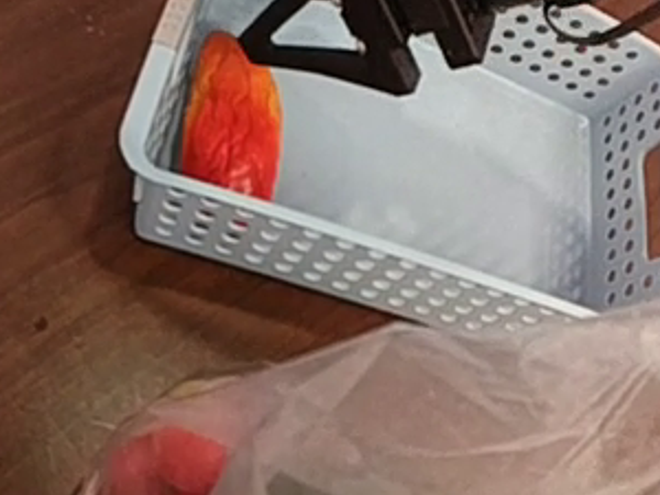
So how far away from us is the spot at pixel column 502, row 271 in this picture?

Approx. 41.9 centimetres.

Distance from camera: which is greater, the spot at pixel column 577, row 181 or the spot at pixel column 306, row 335?

The spot at pixel column 577, row 181.

What's the 3D distance the spot at pixel column 306, row 335 to the spot at pixel column 502, row 271?

Approx. 12.6 centimetres.

What's the distance from my viewpoint to the spot at pixel column 386, row 218?

Approx. 40.7 centimetres.

If I'm looking through this camera, how far away is the spot at pixel column 9, row 291?

Approx. 32.6 centimetres.

Depth reading at the spot at pixel column 335, row 67?

Approx. 29.6 centimetres.

How much distance separates the camera from the spot at pixel column 122, row 430?

Approx. 31.5 centimetres.

